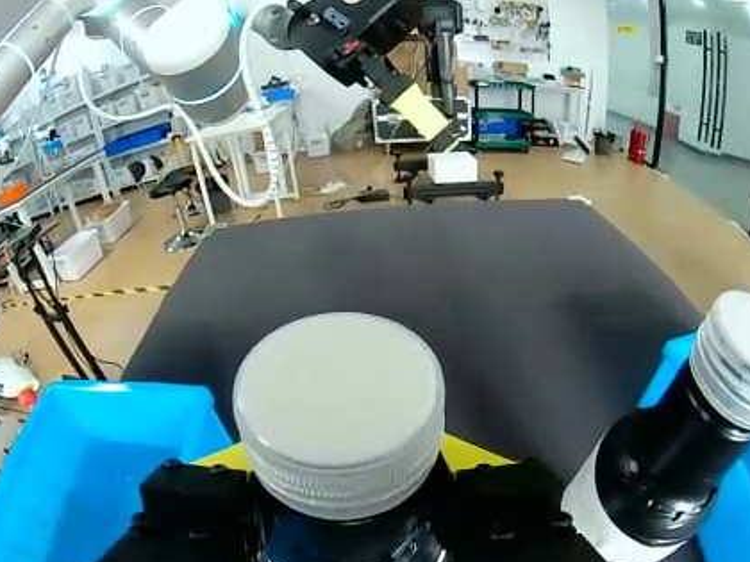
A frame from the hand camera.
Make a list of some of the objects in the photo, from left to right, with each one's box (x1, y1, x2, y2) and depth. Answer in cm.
- white storage bin: [54, 228, 104, 282]; 209.1 cm
- white storage bin: [89, 202, 134, 244]; 256.7 cm
- blue plastic bin: [104, 123, 171, 157]; 327.4 cm
- black stool: [148, 168, 202, 252]; 216.1 cm
- white box: [427, 152, 479, 184]; 230.8 cm
- red fire extinguisher: [627, 125, 648, 164]; 320.5 cm

